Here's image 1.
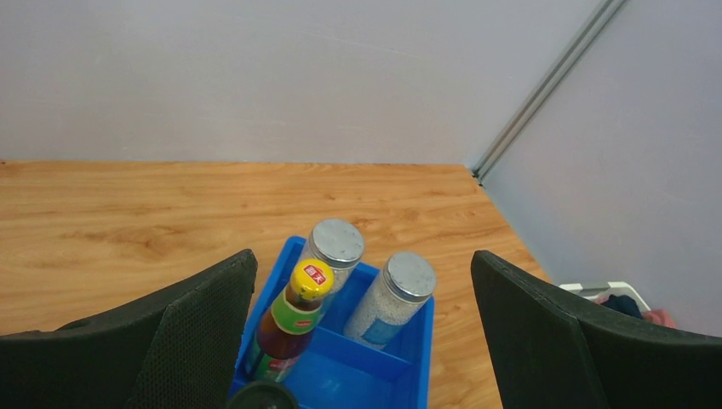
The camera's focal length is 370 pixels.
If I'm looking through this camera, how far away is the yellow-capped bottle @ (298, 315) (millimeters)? 300 mm.
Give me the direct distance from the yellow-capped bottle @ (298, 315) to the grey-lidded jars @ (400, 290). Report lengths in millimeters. 112 mm.
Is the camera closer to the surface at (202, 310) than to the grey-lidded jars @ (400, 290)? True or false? True.
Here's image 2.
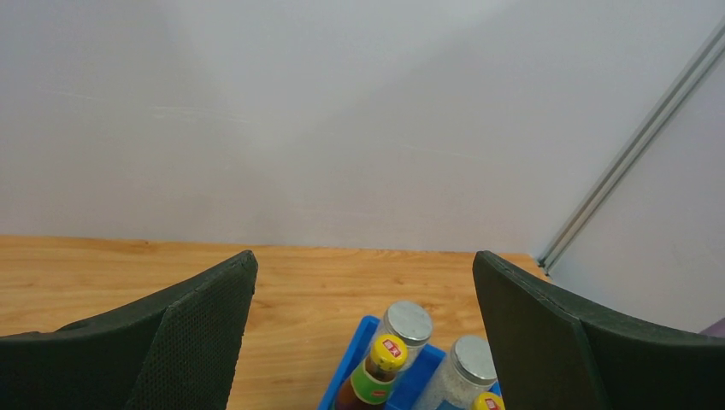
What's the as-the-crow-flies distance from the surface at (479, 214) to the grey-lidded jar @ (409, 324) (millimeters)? 423 mm.
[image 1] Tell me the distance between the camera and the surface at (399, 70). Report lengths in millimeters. 609 mm.
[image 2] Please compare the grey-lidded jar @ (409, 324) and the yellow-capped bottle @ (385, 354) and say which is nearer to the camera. The yellow-capped bottle.
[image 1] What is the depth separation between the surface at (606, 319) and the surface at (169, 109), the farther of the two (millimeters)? 421 mm.
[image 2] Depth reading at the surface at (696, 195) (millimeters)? 668 mm.
